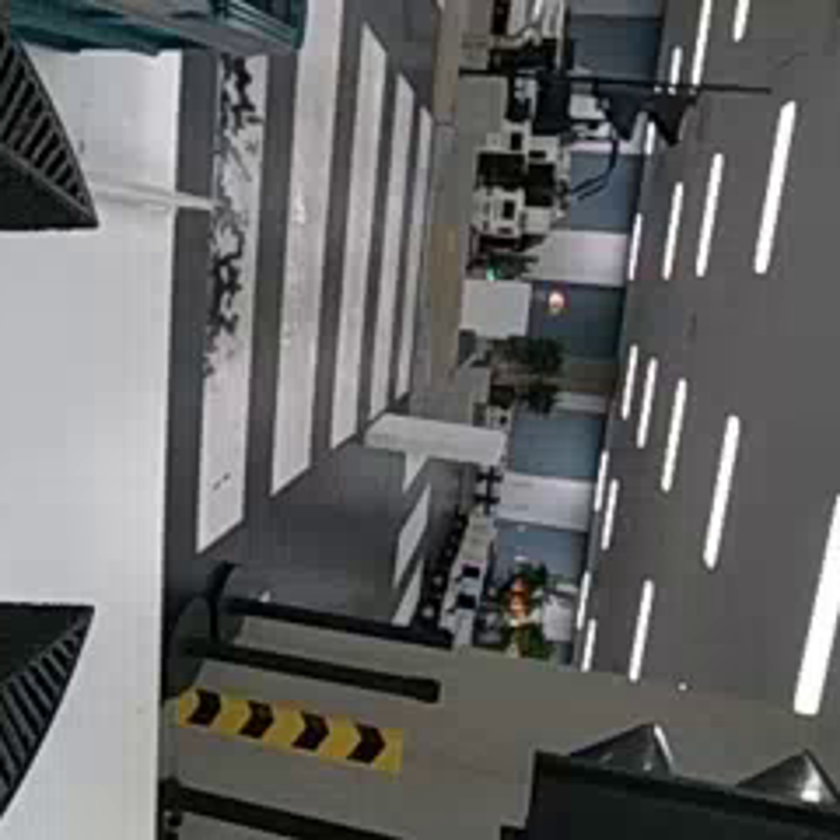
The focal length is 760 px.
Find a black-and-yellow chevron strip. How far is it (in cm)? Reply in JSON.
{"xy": [306, 733], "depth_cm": 247.3}
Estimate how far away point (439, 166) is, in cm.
652.2
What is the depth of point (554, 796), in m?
1.627
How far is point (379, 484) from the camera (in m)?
5.889
